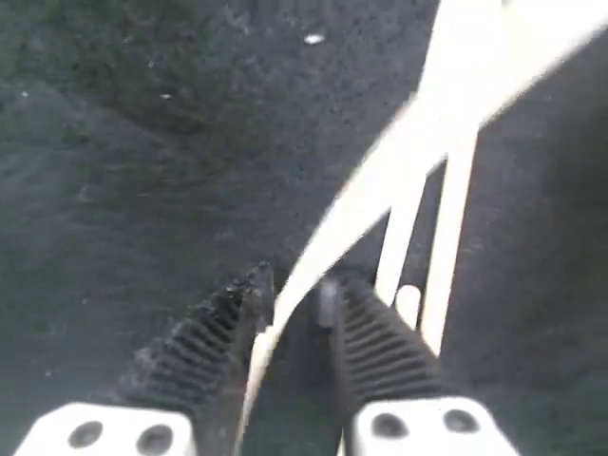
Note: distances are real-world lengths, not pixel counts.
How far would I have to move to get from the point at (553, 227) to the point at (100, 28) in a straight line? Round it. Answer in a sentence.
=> From the point at (553, 227) to the point at (100, 28) it is 12 centimetres.
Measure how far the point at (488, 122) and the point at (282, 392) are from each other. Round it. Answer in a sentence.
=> Taking depth into account, the point at (488, 122) and the point at (282, 392) are 10 centimetres apart.
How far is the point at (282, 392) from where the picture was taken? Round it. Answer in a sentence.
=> Measured from the camera, the point at (282, 392) is 13 centimetres away.
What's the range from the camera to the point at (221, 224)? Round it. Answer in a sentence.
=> In this image, the depth of the point at (221, 224) is roughly 12 centimetres.
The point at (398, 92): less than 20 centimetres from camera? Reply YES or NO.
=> YES
